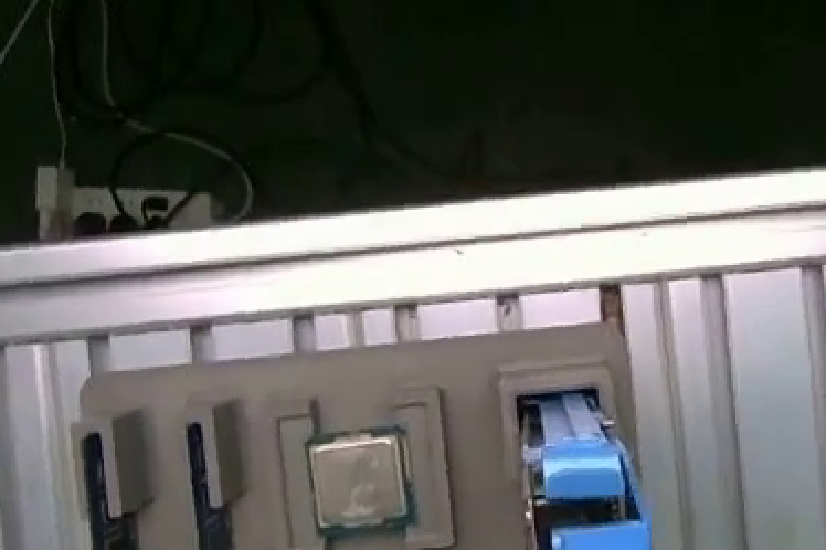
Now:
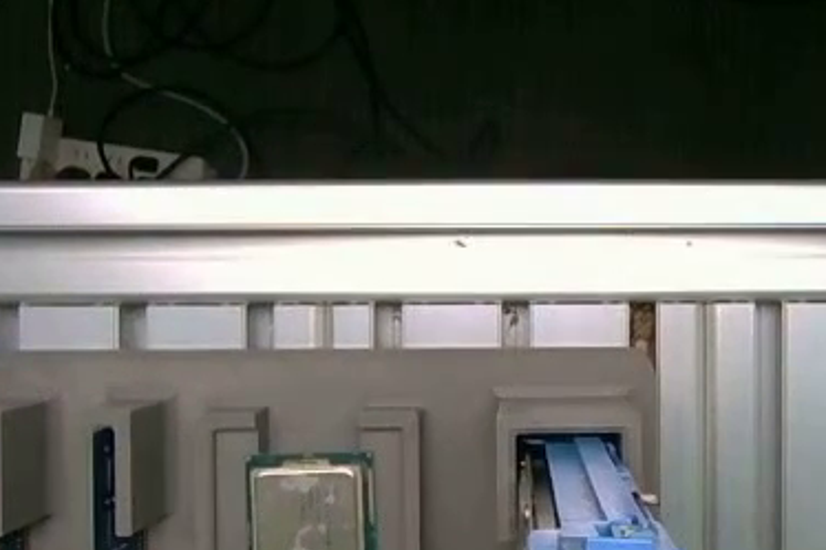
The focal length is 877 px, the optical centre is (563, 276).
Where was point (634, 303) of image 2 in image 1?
[603, 287]
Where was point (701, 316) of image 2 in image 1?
[657, 292]
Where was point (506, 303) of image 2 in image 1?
[500, 297]
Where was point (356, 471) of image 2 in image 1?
[393, 440]
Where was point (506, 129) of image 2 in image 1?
[492, 138]
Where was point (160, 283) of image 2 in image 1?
[220, 307]
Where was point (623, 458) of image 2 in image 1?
[600, 407]
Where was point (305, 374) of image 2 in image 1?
[345, 368]
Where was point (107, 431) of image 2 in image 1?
[196, 426]
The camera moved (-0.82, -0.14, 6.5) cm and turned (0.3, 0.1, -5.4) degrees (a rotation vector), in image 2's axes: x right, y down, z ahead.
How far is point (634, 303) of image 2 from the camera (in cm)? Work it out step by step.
Same point in image 1: (603, 287)
Lens distortion: small
Corrected for the turn = (603, 287) rotated by (-0.3, -0.1, 5.4) degrees = (600, 295)
Disparity in x = 600 − 634 = -34 px
Pixels from centre = 600 − 563 = 37 px
Depth = (focal length × move right − pixels from centre × move ahead) / disparity = (877 × (-0.82) − 37 × 6.5) / (-34) = (-719.14 − 240.5) / (-34) = -959.64 / (-34) = 28.2 cm
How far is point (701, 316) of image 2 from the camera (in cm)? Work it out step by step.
Same point in image 1: (657, 292)
Lens distortion: small
Corrected for the turn = (657, 292) rotated by (-0.3, -0.1, 5.4) degrees = (653, 305)
Disparity in x = 653 − 701 = -48 px
Pixels from centre = 653 − 563 = 90 px
Depth = (focal length × move right − pixels from centre × move ahead) / disparity = (877 × (-0.82) − 90 × 6.5) / (-48) = (-719.14 − 585) / (-48) = -1304.14 / (-48) = 27.2 cm
